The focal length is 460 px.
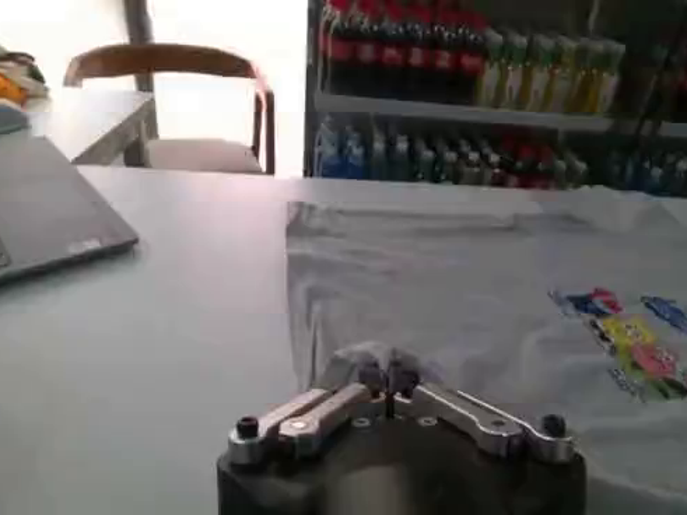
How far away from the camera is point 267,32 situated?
173.5 cm

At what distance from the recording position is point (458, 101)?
1.32m

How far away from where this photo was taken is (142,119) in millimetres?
877

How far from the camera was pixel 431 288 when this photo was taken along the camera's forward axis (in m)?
0.44

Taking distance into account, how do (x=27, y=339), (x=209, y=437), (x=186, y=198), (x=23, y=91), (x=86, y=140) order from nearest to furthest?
(x=209, y=437)
(x=27, y=339)
(x=186, y=198)
(x=86, y=140)
(x=23, y=91)

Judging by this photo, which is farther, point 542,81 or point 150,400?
point 542,81

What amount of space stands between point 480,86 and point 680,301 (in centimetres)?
99.8

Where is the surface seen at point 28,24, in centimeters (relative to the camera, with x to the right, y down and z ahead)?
(-115.6, -85.6, 173.3)

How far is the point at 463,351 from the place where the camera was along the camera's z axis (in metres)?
0.37

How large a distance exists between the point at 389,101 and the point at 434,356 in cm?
105.0

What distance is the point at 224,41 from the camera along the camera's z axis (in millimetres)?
1754

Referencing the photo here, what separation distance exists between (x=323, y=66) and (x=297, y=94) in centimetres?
55.4

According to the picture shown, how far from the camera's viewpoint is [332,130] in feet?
4.92

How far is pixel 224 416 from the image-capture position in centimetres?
30.1

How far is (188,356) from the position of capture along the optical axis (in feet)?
1.13

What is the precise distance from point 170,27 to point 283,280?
65.71 inches

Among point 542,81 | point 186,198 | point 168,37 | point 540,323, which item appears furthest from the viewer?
point 168,37

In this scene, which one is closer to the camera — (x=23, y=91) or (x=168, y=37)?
(x=23, y=91)

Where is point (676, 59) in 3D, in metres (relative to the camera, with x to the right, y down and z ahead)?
(0.877, -0.521, 1.184)

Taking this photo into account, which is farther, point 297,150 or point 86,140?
point 297,150

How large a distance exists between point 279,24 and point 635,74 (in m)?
1.20

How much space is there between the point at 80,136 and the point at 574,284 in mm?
713

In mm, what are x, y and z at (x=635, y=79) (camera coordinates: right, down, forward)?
(840, -512, 1295)
